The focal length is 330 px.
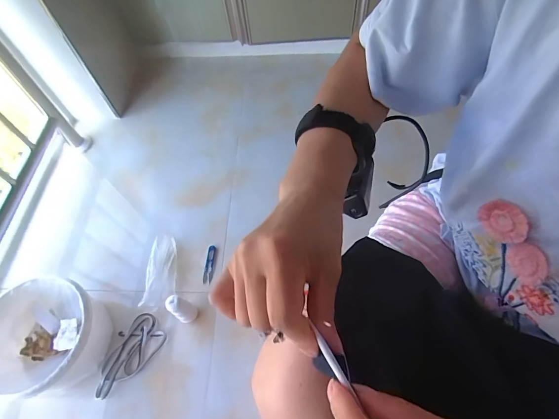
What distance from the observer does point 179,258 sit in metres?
0.847

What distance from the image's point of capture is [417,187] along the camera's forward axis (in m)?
0.459

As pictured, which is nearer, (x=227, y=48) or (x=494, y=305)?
(x=494, y=305)

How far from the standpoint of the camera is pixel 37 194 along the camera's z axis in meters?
0.928

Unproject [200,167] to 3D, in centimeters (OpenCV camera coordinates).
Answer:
(-23.1, -12.2, 96.1)

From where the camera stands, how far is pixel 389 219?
43.4cm

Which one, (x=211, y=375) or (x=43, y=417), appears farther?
(x=43, y=417)

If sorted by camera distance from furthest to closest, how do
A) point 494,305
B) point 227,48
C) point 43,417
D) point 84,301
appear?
point 227,48
point 43,417
point 84,301
point 494,305

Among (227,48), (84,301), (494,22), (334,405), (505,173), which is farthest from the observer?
(227,48)

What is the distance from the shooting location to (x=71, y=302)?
2.431ft

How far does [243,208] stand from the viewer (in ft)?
3.063

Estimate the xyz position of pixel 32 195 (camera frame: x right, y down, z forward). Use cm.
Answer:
(-69.6, -3.8, 92.4)

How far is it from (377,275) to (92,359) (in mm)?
655

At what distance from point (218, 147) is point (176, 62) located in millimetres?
420

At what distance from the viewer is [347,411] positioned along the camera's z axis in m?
0.174

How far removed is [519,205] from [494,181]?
0.083 feet

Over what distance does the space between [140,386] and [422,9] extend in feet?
2.659

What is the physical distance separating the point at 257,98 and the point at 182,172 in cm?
37.2

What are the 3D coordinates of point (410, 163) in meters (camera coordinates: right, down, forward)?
(0.415, -0.147, 1.041)

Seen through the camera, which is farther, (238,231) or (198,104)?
(198,104)

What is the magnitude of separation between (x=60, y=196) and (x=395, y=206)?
955 mm

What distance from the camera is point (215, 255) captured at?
0.845m

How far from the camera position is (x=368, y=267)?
344 mm
